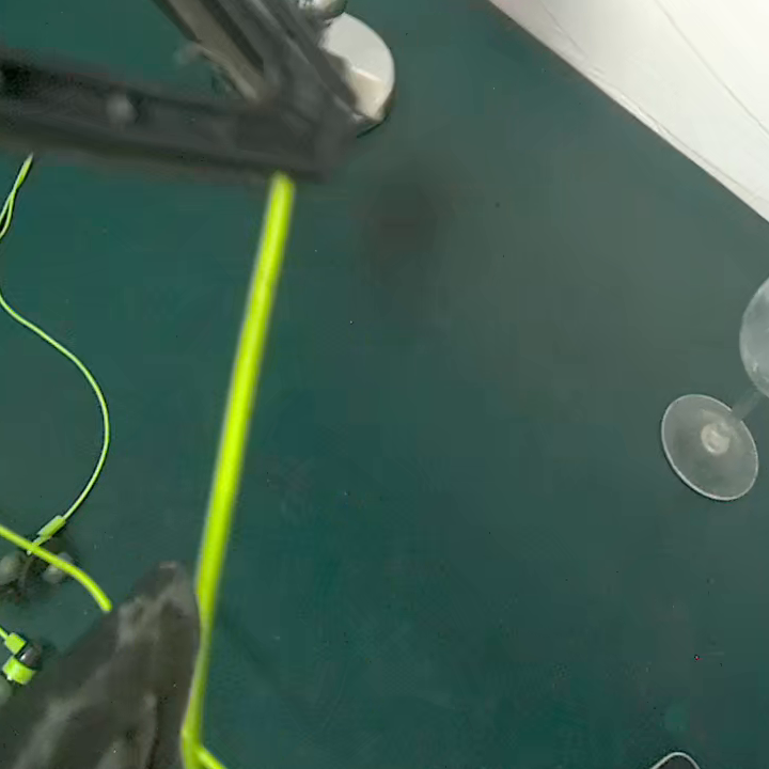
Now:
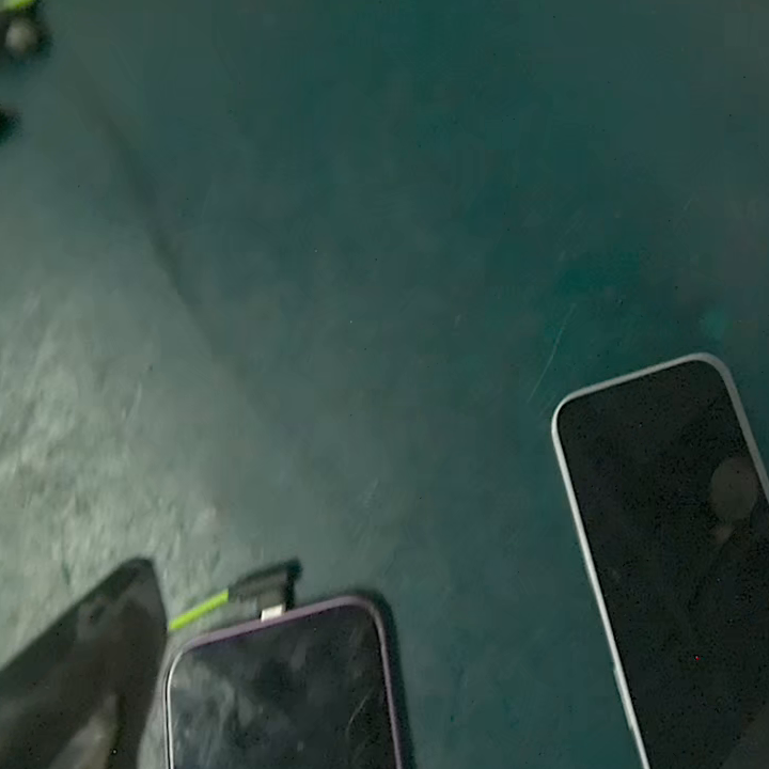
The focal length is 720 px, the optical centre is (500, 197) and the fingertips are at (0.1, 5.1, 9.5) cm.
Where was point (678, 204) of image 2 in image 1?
[626, 618]
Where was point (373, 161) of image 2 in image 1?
[389, 630]
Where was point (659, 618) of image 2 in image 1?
out of view
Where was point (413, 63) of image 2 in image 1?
[404, 532]
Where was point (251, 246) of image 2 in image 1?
[295, 740]
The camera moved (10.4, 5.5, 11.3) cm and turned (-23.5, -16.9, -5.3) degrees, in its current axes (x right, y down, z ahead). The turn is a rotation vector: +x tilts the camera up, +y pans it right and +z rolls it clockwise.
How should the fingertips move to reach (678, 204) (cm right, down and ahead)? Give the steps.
Same point in image 1: (626, 618)
Lens distortion: small
With the camera's turn undone = (626, 618) rotated by (23.5, 16.9, 5.3) degrees = (804, 319)
Disparity in x = 804 - 678 = 126 px
Pixels from centre = 804 - 500 = 304 px
Depth = (focal length × move right - pixels from centre × move ahead) / disparity = (720 × 10.4 - 304 × 11.3) / 126 = (7488 - 3435.2) / 126 = 4052.8 / 126 = 32.2 cm
Right of the camera = (x - centre x) × depth / focal length = (678 - 500) × 32.2 / 720 = 8.0 cm
Down from the camera = (y - centre y) × depth / focal length = (204 - 197) × 32.2 / 720 = 0.3 cm
Offset = (right, down, depth) - fingertips = (8.0, 0.3, 32.2) - (0.1, 5.1, 9.5) = (7.9, -4.8, 22.7) cm
Between the fingers? no
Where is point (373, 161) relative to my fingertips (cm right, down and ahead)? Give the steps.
Same point in image 1: (389, 630)
Lens distortion: small
With the camera's turn undone = (389, 630) rotated by (23.5, 16.9, 5.3) degrees = (585, 289)
Disparity in x = 585 - 373 = 212 px
Pixels from centre = 585 - 500 = 85 px
Depth = (focal length × move right - pixels from centre × move ahead) / disparity = (720 × 10.4 - 85 × 11.3) / 212 = (7488 - 960.5) / 212 = 6527.5 / 212 = 30.8 cm
Right of the camera ≈ -5.5 cm
Down from the camera ≈ -1.4 cm
Offset = (right, down, depth) - fingertips = (-5.5, -1.4, 30.8) - (0.1, 5.1, 9.5) = (-5.6, -6.5, 21.3) cm
Between the fingers? no
